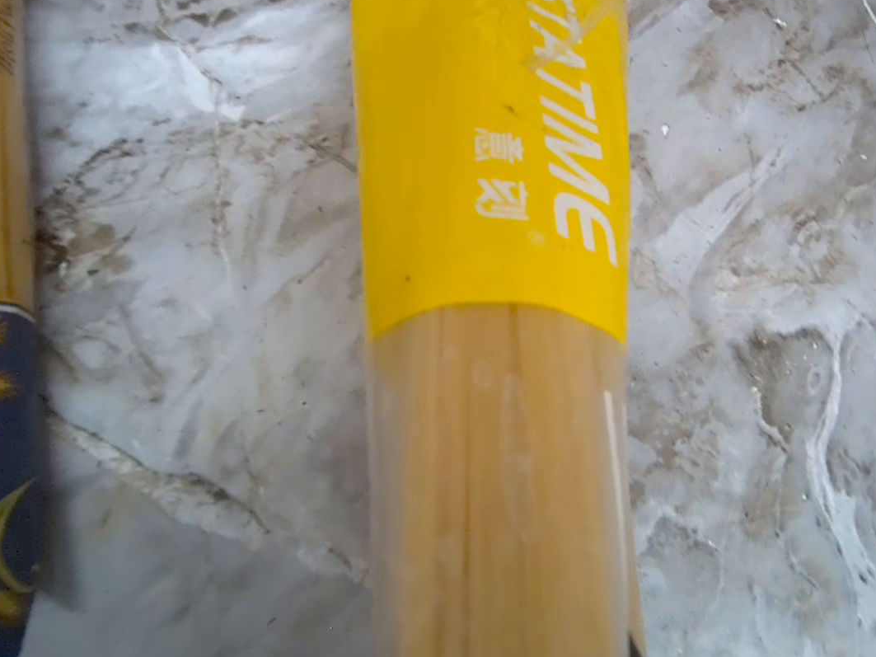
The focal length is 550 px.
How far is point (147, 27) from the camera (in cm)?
17.1
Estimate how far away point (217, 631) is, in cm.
13.3
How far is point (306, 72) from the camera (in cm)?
17.6
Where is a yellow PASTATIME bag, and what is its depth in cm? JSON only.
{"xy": [494, 154], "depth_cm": 10.2}
